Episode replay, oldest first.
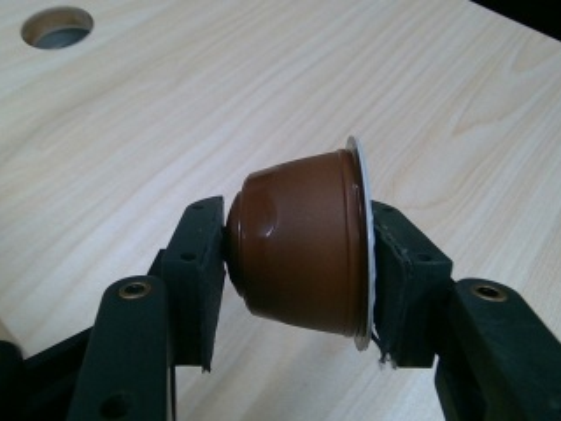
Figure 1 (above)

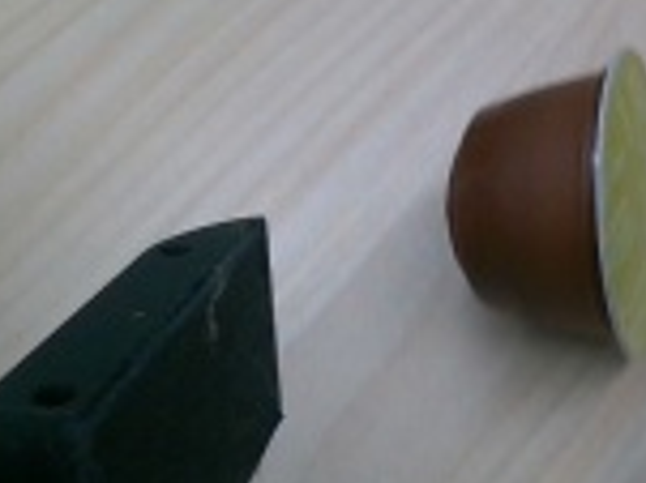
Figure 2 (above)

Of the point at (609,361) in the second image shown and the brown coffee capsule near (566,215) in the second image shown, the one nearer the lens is the brown coffee capsule near (566,215) in the second image shown.
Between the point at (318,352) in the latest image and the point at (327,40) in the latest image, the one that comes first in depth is the point at (318,352) in the latest image.
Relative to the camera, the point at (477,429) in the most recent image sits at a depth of 169 millimetres.
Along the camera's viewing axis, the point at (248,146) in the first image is 221 millimetres out.
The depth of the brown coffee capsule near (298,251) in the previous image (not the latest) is 84 millimetres.
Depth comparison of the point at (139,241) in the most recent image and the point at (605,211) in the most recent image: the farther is the point at (139,241) in the most recent image.
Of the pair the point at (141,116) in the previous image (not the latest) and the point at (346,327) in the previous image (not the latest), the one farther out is the point at (141,116) in the previous image (not the latest).
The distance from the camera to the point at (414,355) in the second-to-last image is 80 millimetres.
